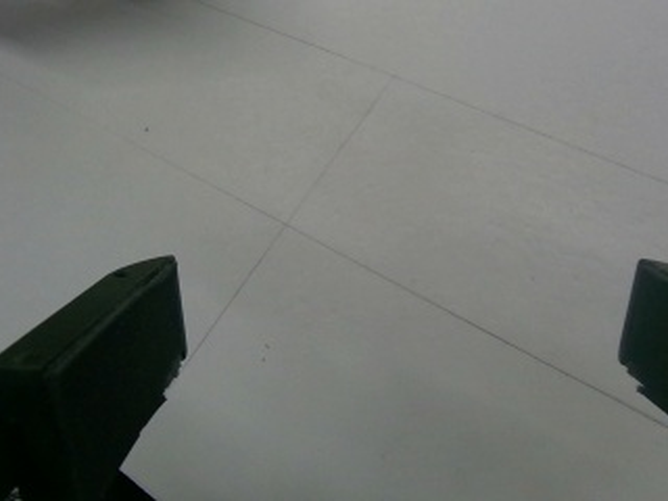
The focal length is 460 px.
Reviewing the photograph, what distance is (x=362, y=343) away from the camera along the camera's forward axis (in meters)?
0.171

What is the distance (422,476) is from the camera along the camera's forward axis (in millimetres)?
150

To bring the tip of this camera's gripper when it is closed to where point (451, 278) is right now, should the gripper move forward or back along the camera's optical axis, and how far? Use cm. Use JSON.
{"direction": "forward", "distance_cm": 6.5}

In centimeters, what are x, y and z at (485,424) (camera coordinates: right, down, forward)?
(5.2, 6.0, 15.4)

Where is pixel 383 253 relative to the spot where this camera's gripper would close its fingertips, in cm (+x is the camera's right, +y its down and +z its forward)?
(0.5, -0.5, 7.3)

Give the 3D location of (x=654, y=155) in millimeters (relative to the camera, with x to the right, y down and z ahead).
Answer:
(139, -41, 188)

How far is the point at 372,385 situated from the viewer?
164 millimetres

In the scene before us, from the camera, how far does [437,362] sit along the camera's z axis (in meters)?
0.164

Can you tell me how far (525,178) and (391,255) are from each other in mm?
68

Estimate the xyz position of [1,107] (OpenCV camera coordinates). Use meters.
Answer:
(-0.173, -0.075, 0.245)

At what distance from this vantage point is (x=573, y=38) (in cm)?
21.8

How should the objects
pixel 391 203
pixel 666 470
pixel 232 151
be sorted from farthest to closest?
pixel 232 151 → pixel 391 203 → pixel 666 470

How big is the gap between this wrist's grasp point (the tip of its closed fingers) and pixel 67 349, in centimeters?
7.1

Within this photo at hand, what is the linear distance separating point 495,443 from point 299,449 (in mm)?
67

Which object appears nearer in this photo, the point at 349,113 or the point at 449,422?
the point at 449,422

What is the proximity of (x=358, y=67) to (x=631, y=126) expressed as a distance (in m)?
0.130

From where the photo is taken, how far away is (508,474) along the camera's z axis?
0.481ft

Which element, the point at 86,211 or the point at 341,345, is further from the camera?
the point at 86,211

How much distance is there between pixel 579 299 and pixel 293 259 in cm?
11.3

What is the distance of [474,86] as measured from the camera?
0.698 feet

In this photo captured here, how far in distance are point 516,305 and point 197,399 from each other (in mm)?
125

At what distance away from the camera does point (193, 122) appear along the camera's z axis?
0.736 feet

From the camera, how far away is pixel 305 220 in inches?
7.67

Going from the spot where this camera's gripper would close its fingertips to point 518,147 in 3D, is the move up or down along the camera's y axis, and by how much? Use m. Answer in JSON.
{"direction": "up", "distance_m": 0.052}

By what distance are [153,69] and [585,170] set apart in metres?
0.218

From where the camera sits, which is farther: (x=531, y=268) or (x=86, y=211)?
(x=86, y=211)

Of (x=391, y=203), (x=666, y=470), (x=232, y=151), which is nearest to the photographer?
(x=666, y=470)
